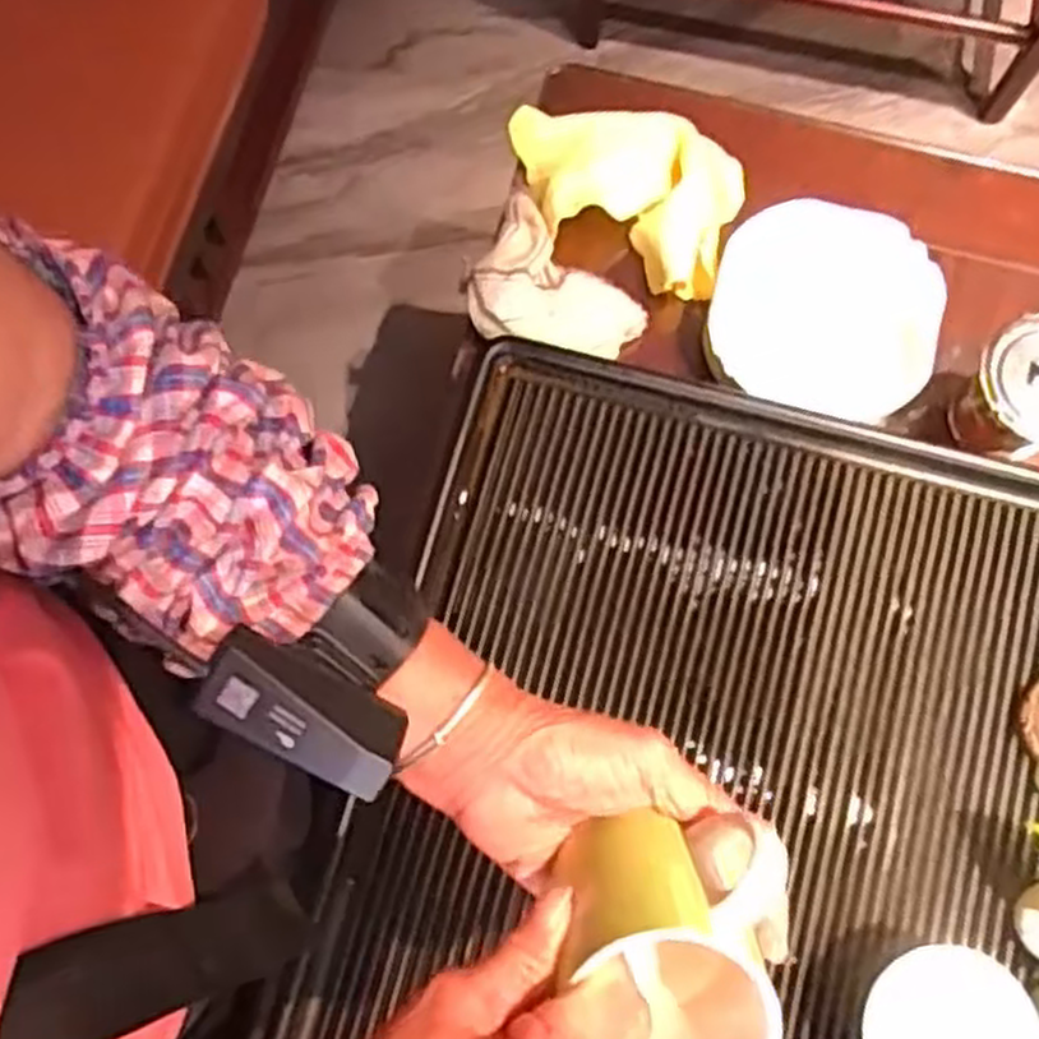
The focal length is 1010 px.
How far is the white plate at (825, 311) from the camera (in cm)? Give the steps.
Opposite edges: (715, 282), (940, 337)
True size ~ 16.0 cm
Size in the image = sqrt((940 - 715)**2 + (337 - 282)**2) = 232 px
Distance from the camera = focal length * true size / size in the image = 1010 * 16.0 / 232 = 69.7 cm
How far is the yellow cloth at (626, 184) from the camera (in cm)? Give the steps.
Opposite edges: (526, 182), (745, 182)
True size ~ 16.0 cm
Size in the image = 745 - 526 = 219 px
Distance from the camera = focal length * true size / size in the image = 1010 * 16.0 / 219 = 73.8 cm
